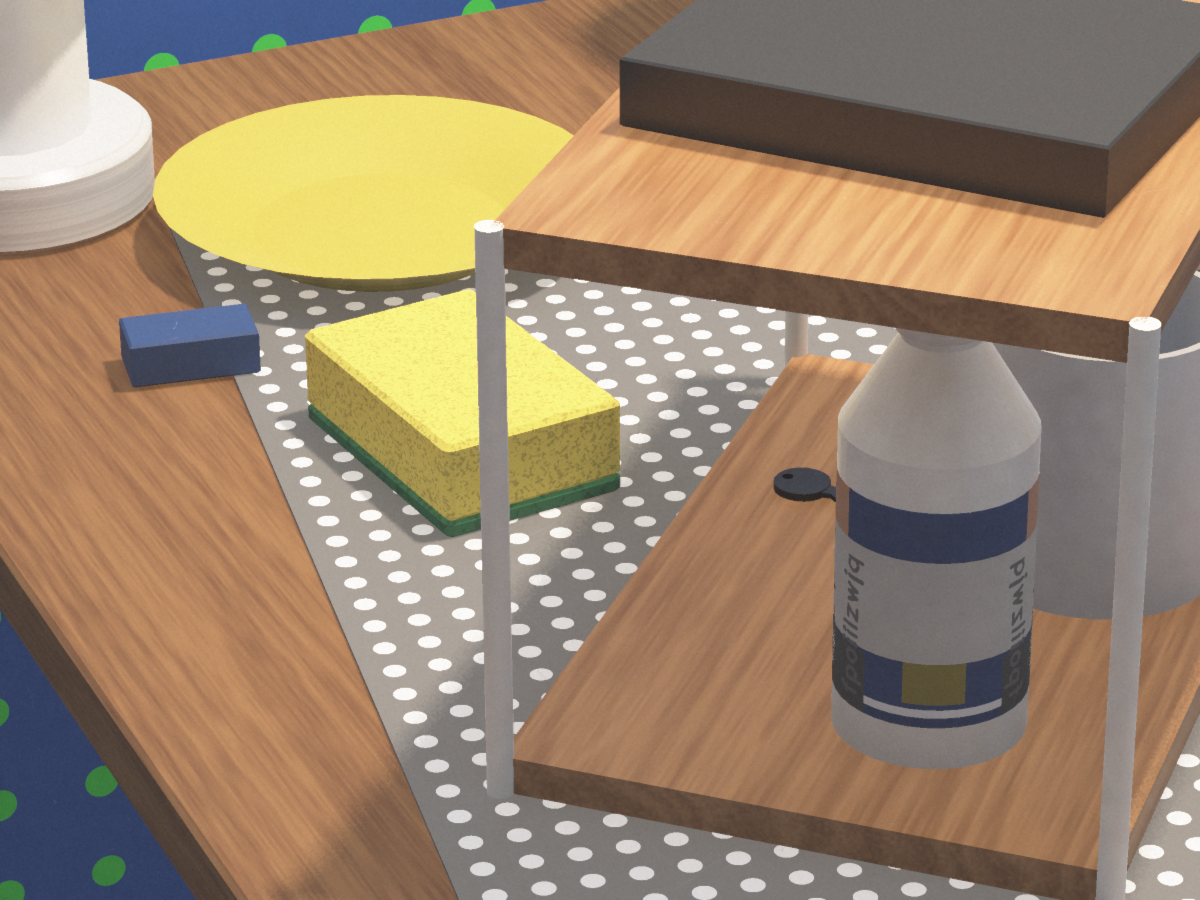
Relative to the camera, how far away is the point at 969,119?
1.230 m

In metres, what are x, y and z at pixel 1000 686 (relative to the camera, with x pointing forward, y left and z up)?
(1.291, -0.125, -0.074)

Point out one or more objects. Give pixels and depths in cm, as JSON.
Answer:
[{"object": "sponge", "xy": [429, 418], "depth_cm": 146.1}, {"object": "plate", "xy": [355, 187], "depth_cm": 171.9}]

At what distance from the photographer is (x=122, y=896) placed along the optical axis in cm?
211.5

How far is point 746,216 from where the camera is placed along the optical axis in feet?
4.019

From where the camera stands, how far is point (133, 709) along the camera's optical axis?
4.461ft

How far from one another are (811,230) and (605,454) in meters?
0.278

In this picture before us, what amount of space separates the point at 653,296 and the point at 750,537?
22.4cm

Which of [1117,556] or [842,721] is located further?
[842,721]

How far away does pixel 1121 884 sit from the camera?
48.89 inches

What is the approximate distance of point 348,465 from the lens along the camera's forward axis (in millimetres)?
1508

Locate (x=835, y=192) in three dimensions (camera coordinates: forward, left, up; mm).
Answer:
(1240, -71, 77)

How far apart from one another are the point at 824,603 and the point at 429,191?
39.0cm

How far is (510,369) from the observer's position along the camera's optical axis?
1.495 metres

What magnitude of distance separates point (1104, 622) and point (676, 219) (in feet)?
0.807

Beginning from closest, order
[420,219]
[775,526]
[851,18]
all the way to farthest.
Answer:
1. [851,18]
2. [775,526]
3. [420,219]

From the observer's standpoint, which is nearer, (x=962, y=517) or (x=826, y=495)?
(x=962, y=517)

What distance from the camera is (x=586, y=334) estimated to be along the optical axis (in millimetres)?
1603
